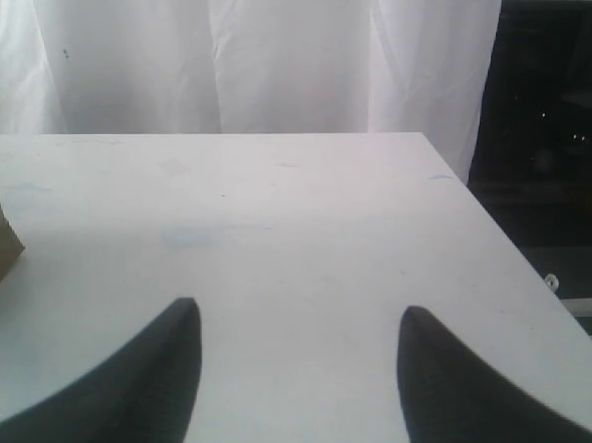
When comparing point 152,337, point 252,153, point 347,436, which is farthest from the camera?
point 252,153

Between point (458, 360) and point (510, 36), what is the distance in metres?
1.29

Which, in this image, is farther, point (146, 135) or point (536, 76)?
point (536, 76)

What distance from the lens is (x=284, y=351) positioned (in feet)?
1.18

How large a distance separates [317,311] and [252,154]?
0.33 meters

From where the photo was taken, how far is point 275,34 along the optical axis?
0.75 metres

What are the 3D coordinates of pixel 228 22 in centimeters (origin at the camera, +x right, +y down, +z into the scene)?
(-10.1, -29.7, 73.4)

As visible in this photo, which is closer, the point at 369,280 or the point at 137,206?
the point at 369,280

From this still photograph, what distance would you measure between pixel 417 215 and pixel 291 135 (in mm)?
282

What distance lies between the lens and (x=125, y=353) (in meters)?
0.09

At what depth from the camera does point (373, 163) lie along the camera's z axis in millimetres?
650

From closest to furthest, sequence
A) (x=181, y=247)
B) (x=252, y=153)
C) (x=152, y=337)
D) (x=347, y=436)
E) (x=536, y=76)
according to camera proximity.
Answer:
1. (x=152, y=337)
2. (x=347, y=436)
3. (x=181, y=247)
4. (x=252, y=153)
5. (x=536, y=76)

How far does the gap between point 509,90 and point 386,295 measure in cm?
109.6

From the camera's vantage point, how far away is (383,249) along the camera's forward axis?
0.47 m

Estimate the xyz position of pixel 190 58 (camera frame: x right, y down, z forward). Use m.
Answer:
(-0.162, -0.250, 0.755)

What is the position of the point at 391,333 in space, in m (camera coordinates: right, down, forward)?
(0.072, 0.084, 0.374)

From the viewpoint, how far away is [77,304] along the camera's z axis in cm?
40.8

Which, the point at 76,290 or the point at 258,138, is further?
the point at 258,138

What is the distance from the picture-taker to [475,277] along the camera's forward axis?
43.6 cm

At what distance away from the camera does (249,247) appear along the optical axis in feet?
1.57

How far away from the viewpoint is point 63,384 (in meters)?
0.34

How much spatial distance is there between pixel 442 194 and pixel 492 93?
87.1 cm

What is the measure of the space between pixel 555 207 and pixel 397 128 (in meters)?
0.93
